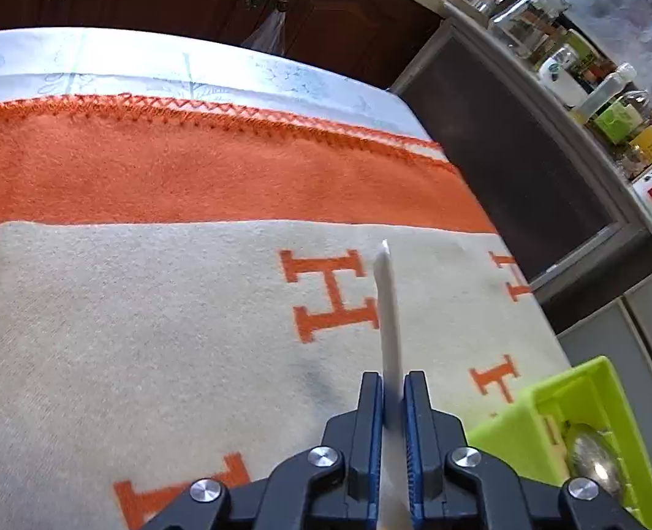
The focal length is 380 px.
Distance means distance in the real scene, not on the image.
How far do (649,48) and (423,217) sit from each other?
0.908 metres

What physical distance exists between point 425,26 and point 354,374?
0.845m

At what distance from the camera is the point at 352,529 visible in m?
0.063

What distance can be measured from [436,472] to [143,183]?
0.159 meters

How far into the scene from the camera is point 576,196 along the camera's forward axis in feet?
1.640

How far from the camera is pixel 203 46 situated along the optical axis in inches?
10.18

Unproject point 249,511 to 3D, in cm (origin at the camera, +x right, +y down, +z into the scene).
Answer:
(-1.8, 5.1, 6.6)

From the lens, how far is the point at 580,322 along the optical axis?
0.514 m

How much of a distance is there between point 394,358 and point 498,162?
624mm

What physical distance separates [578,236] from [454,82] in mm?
404

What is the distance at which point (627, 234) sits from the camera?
0.430m

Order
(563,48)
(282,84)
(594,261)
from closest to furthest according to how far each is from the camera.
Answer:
1. (282,84)
2. (594,261)
3. (563,48)

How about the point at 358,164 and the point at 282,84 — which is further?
the point at 282,84

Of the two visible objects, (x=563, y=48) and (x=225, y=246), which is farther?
(x=563, y=48)

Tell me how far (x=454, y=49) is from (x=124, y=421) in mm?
828

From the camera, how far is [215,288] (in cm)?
14.4

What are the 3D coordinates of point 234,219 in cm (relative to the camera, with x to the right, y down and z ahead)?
(-4.2, -2.1, 16.9)

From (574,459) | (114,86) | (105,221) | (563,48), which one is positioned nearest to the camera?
(105,221)

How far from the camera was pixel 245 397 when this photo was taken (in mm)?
124

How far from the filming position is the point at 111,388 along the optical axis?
0.339 ft

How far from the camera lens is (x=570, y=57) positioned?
1.990 feet

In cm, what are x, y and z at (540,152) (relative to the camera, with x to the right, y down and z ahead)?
(35.5, -20.0, 54.7)

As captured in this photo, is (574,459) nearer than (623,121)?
Yes
